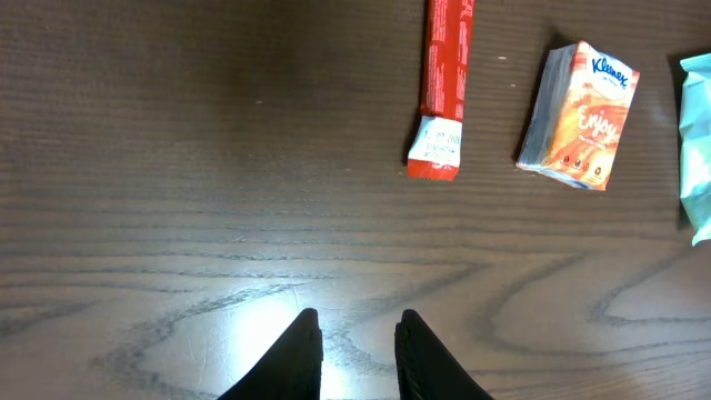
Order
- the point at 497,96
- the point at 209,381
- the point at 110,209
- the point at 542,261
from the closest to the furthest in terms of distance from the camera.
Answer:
the point at 110,209 < the point at 209,381 < the point at 497,96 < the point at 542,261

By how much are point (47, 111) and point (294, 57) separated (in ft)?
0.383

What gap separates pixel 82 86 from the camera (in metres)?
0.165

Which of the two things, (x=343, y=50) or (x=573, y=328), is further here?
(x=573, y=328)

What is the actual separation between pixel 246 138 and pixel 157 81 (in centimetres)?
4.8

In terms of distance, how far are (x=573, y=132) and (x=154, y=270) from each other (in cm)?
23.5

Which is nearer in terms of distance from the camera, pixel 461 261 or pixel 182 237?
pixel 182 237

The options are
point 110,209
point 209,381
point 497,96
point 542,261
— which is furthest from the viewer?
point 542,261

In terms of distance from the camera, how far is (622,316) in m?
0.268

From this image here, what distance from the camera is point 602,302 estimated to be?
10.31 inches

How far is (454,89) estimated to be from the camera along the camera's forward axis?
0.198 meters

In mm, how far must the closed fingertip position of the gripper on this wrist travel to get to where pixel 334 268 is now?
113

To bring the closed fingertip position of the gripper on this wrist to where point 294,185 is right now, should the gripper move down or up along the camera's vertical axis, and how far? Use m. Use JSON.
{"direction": "up", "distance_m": 0.042}

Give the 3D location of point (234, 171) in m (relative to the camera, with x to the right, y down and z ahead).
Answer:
(-0.064, -0.015, 0.187)

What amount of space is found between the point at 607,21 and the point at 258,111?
22.9 cm

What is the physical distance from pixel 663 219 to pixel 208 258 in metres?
0.317

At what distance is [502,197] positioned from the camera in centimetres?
22.9

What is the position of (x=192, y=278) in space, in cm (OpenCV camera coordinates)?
(-8.7, 4.1, 18.8)

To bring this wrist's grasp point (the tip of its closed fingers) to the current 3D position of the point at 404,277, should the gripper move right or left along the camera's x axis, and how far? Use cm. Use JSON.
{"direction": "right", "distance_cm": 2.9}

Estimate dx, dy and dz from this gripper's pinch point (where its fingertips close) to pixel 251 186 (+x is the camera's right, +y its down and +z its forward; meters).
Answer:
(-0.055, -0.041, 0.094)

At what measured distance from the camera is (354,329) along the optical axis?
0.705ft

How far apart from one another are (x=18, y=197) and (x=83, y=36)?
80 millimetres

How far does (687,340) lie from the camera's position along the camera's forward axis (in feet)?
0.950

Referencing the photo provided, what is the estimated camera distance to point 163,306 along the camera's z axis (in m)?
0.186

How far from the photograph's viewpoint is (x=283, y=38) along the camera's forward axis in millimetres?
184

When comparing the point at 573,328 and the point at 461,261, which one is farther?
the point at 573,328

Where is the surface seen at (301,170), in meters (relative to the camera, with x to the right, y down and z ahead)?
(-0.030, -0.016, 0.195)
